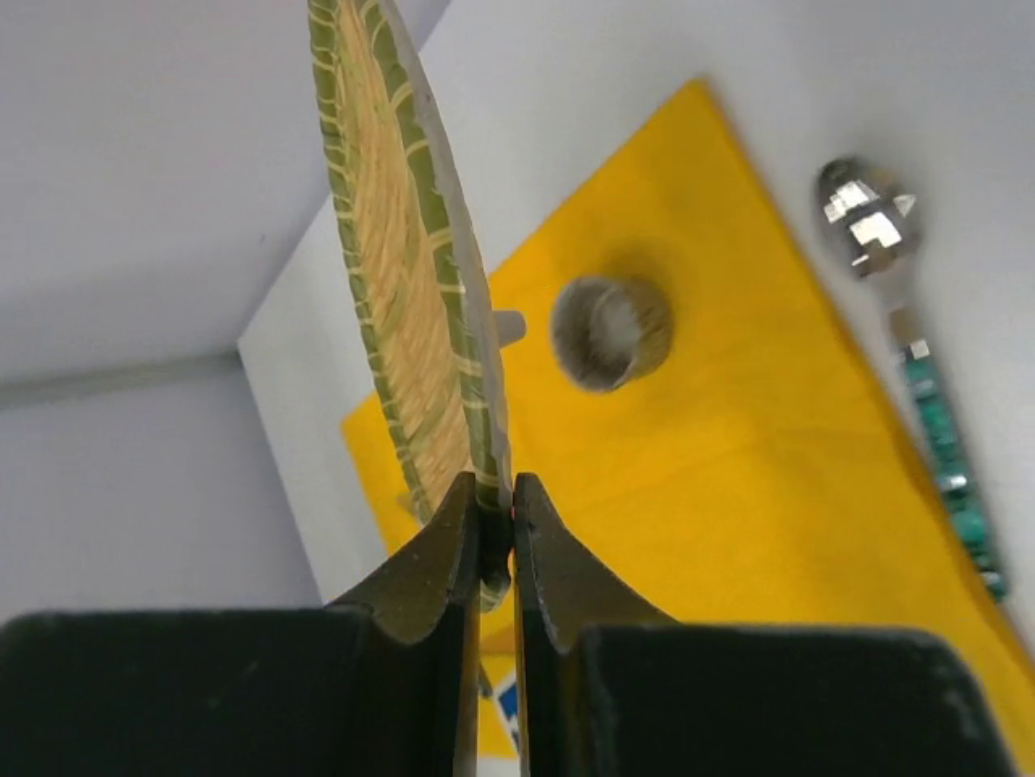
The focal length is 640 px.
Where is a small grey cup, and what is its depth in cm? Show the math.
Location: (608, 322)
Edges: (552, 335), (671, 335)
Apparent size = 671 − 552 = 119 px
Real size ≈ 7.6 cm
Depth = focal length × real size ÷ apparent size = 640 × 7.6 ÷ 119 = 40.9 cm
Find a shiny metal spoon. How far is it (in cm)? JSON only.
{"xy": [867, 214], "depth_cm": 29.4}
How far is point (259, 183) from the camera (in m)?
0.60
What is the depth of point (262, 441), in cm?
102.0
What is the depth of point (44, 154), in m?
0.47
